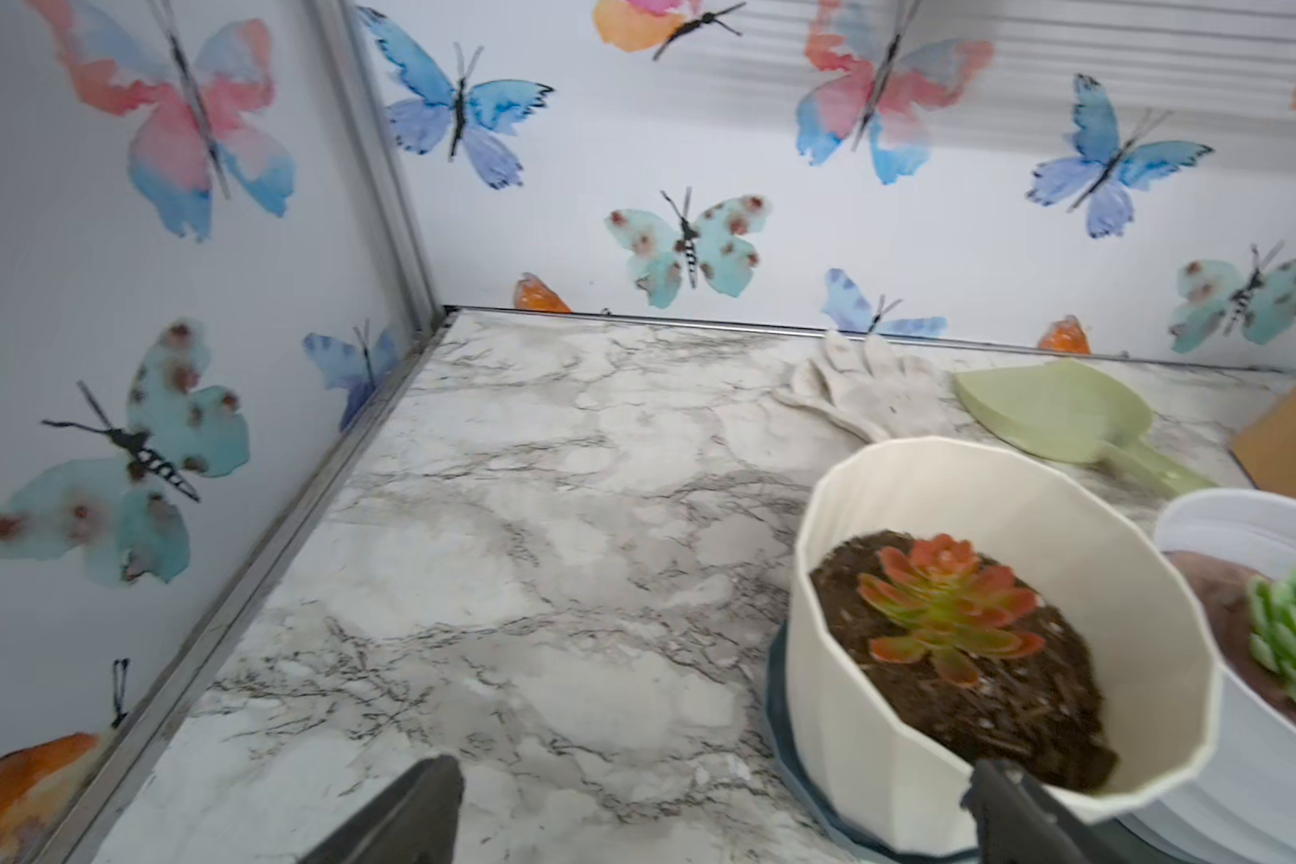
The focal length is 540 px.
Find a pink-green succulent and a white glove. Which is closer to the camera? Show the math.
Pink-green succulent: pixel (950, 600), depth ≈ 20.4 cm
White glove: pixel (875, 392), depth ≈ 45.8 cm
Compare the depths: 20.4 < 45.8
Answer: pink-green succulent
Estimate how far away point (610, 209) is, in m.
0.502
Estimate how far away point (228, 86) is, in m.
0.350
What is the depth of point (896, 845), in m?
0.208
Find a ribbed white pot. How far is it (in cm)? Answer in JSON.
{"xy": [924, 485], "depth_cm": 25.2}
